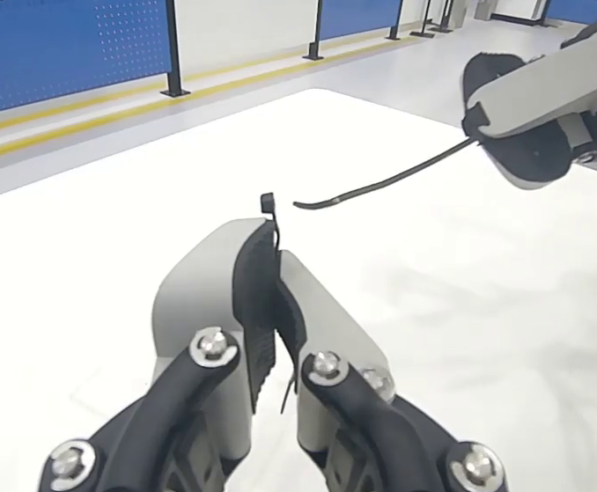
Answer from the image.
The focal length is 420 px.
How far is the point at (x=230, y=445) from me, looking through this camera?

around 94 millimeters

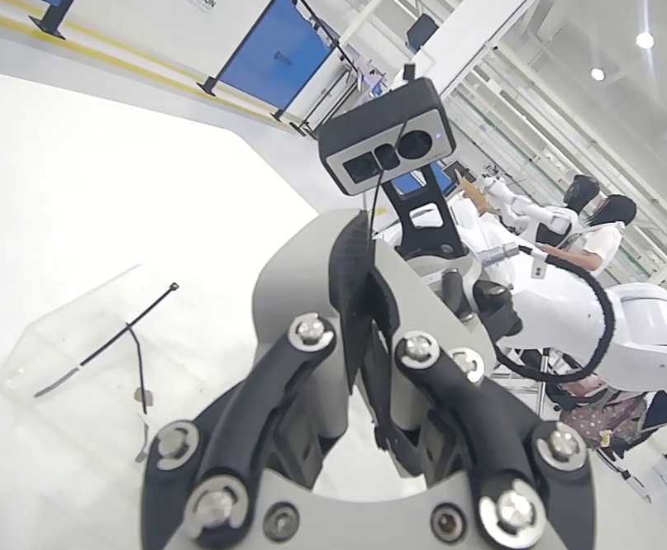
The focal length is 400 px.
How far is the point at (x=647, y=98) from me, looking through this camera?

around 4095 millimeters

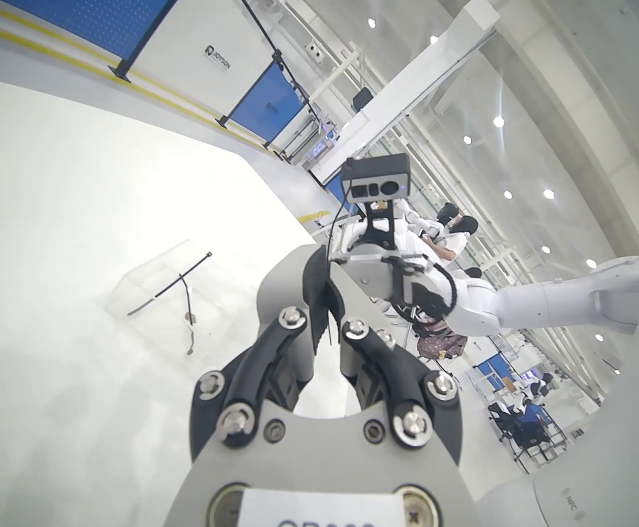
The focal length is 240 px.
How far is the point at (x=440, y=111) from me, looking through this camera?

around 4692 millimeters

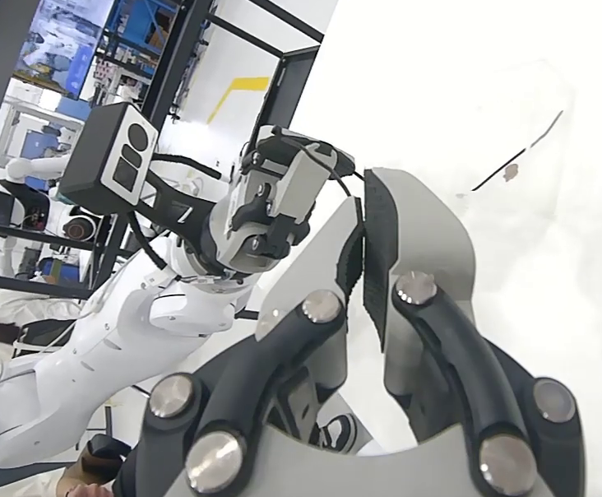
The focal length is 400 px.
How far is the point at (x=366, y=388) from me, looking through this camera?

around 371 millimeters

